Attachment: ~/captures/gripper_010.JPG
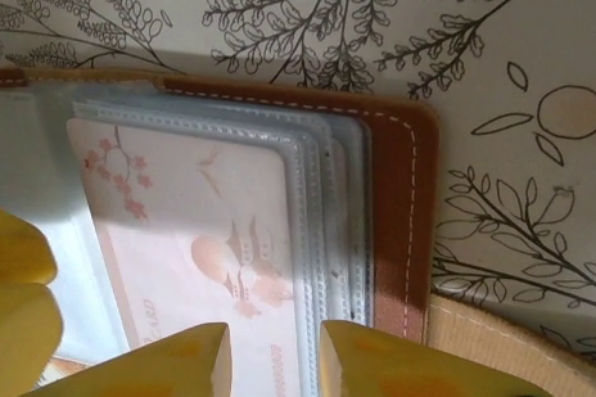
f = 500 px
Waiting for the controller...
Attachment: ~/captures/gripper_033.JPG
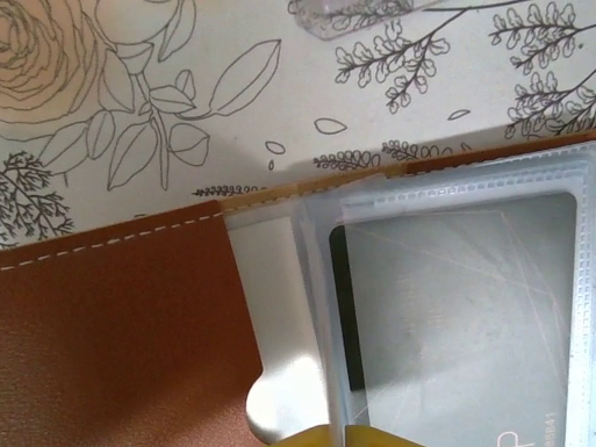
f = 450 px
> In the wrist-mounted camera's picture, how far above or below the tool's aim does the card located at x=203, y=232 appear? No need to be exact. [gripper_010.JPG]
11 mm up
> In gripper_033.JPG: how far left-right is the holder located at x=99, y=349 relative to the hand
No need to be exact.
51 mm to the left
